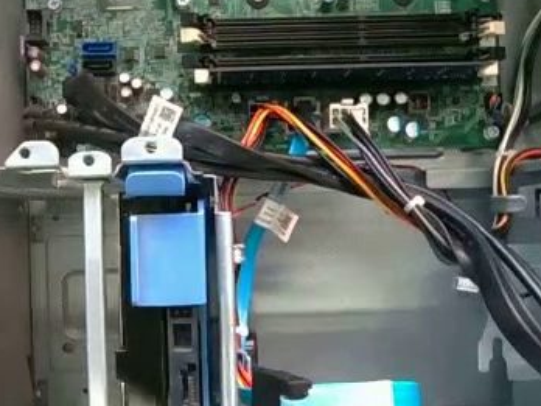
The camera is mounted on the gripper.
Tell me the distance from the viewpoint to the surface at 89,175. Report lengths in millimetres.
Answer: 172
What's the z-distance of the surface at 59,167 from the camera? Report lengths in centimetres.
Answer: 18
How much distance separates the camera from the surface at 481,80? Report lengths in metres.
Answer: 0.33
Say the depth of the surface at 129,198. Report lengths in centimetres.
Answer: 18
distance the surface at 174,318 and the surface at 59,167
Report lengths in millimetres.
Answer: 56
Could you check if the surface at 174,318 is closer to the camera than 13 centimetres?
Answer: No.
